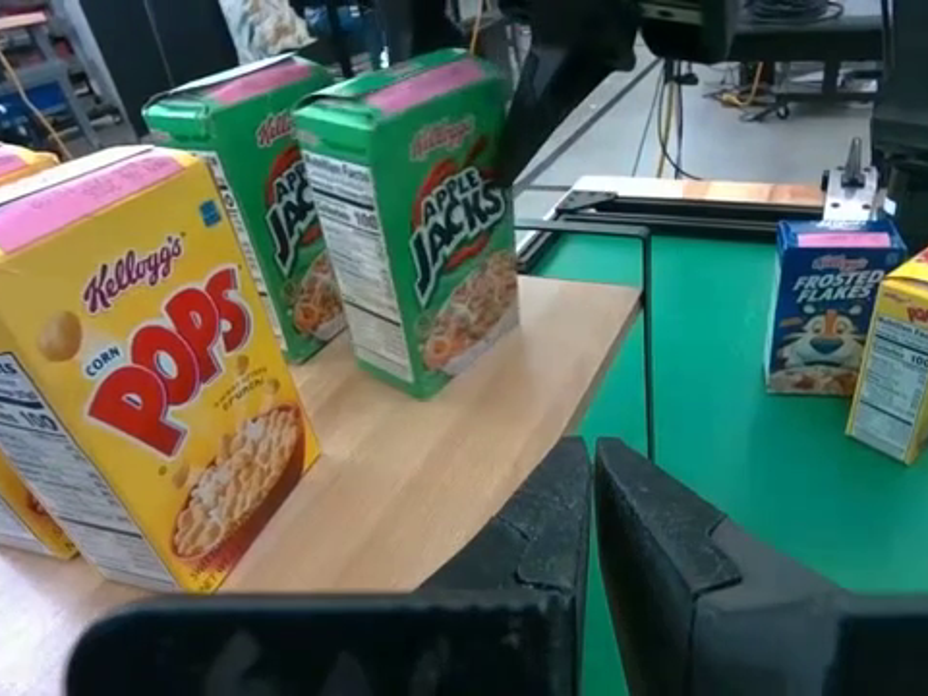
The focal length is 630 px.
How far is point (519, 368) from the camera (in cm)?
28.1
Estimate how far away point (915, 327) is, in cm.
35.1
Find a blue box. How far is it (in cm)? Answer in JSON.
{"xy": [840, 254], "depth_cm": 39.8}
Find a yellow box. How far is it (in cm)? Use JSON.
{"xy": [91, 327], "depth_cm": 15.6}
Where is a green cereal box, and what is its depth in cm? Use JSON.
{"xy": [397, 128], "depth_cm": 21.1}
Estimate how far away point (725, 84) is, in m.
3.79
